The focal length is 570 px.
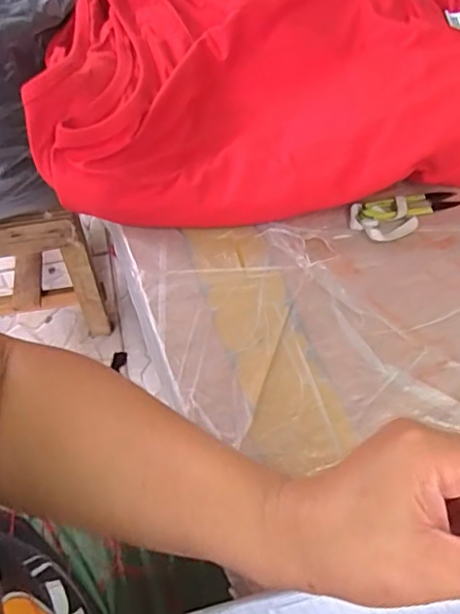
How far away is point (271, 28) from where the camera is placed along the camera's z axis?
55.7cm

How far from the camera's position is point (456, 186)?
0.55 meters

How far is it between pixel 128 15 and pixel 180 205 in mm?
257

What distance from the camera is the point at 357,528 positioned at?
246 millimetres

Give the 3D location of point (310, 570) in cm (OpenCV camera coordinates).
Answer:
(3.3, 10.8, 25.4)

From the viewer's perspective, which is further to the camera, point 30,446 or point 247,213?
point 247,213

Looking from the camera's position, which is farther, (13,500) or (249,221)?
(249,221)

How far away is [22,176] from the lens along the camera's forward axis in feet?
2.24

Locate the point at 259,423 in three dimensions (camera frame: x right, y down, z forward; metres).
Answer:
(0.021, 0.082, 0.425)

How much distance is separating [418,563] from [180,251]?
0.33m

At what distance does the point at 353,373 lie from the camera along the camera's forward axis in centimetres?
45.0

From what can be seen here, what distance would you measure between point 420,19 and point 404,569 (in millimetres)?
535

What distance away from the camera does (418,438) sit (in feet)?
0.82

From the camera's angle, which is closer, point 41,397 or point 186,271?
point 41,397

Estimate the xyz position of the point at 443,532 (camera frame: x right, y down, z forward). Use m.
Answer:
(0.085, 0.088, 0.241)

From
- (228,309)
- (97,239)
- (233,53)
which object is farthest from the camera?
(97,239)

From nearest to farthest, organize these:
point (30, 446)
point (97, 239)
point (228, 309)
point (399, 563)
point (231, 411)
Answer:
point (399, 563)
point (30, 446)
point (231, 411)
point (228, 309)
point (97, 239)

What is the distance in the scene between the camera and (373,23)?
55.8 centimetres

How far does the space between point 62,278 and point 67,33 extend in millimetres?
725

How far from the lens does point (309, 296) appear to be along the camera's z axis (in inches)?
19.03

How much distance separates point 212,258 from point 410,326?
0.18m

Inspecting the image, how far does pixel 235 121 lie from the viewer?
0.55m

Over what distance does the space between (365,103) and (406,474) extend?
37.3 cm
